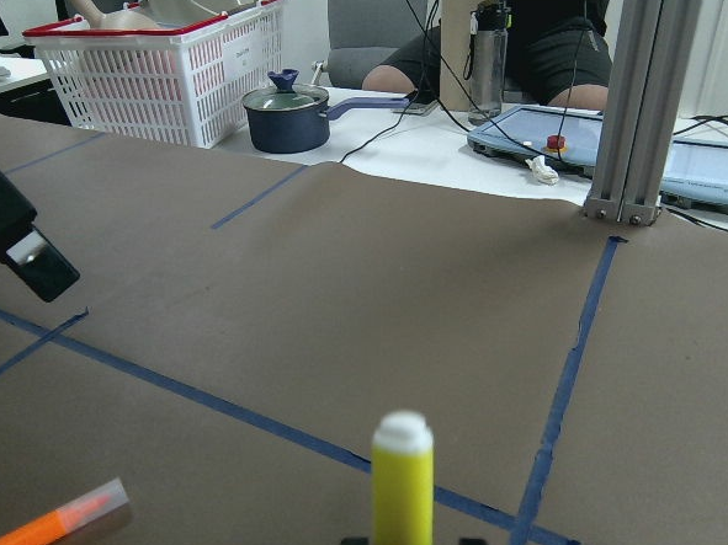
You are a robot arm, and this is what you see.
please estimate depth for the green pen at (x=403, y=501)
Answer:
The green pen at (x=403, y=501) sits about 0.135 m away.
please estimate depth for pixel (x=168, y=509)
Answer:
Pixel (x=168, y=509) sits about 0.341 m away.
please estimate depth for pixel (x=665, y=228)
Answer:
Pixel (x=665, y=228) sits about 0.574 m away.
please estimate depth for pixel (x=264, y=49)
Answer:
Pixel (x=264, y=49) sits about 1.255 m away.
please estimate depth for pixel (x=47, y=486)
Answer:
Pixel (x=47, y=486) sits about 0.359 m away.
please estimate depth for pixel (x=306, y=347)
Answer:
Pixel (x=306, y=347) sits about 0.460 m away.
